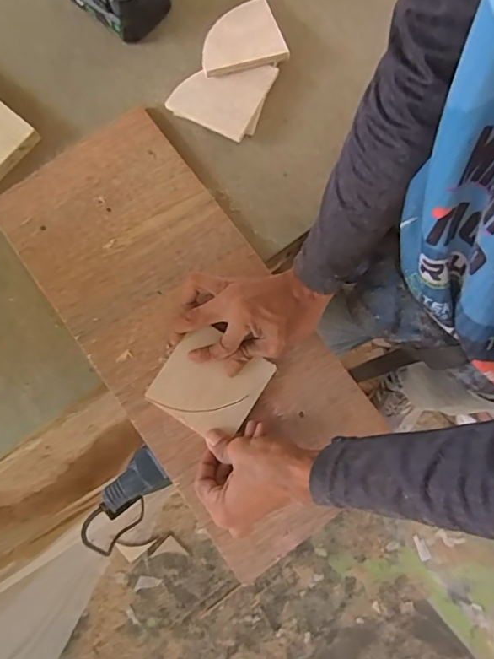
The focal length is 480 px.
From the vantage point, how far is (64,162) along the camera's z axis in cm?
55.1

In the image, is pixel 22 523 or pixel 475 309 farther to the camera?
pixel 22 523

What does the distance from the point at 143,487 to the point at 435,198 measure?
0.41 m

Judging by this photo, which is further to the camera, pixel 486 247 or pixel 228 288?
pixel 228 288

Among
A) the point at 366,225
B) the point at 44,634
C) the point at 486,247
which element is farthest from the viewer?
the point at 44,634

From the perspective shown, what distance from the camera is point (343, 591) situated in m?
1.17

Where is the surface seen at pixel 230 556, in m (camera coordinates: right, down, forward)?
(-0.016, 0.224, 0.470)

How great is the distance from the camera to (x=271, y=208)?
0.55 m

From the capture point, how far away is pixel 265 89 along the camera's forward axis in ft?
1.82

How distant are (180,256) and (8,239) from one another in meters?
0.19

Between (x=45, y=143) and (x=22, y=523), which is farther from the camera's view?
(x=22, y=523)

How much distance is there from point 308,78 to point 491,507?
1.613ft

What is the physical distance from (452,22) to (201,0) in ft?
1.31

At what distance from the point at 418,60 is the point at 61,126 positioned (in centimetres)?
41.4

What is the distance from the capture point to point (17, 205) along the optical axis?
537 mm

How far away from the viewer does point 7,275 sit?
531mm

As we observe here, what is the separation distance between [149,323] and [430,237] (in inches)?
11.54

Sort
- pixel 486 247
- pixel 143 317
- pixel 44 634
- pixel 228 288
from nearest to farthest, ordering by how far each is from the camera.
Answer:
pixel 486 247 → pixel 228 288 → pixel 143 317 → pixel 44 634

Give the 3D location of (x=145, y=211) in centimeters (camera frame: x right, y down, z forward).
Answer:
(-11.4, -13.3, 53.7)

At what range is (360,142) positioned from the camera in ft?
1.28

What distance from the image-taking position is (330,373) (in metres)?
0.51

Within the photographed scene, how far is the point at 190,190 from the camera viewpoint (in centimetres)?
54.1

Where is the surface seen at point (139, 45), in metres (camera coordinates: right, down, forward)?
(-0.131, -0.345, 0.582)
